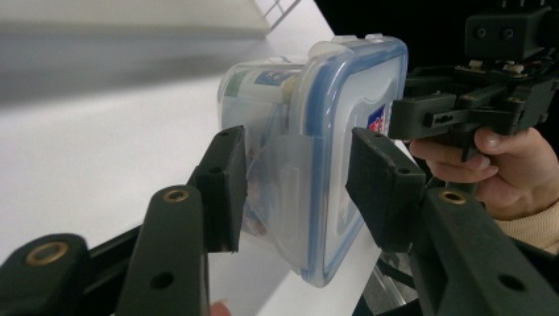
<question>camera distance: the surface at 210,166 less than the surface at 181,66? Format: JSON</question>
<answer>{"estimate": true}</answer>
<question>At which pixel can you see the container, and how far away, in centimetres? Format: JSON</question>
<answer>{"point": [310, 132], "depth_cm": 9.8}</answer>
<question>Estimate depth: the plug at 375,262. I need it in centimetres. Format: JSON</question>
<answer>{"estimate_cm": null}</answer>
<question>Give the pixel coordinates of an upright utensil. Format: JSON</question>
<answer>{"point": null}</answer>
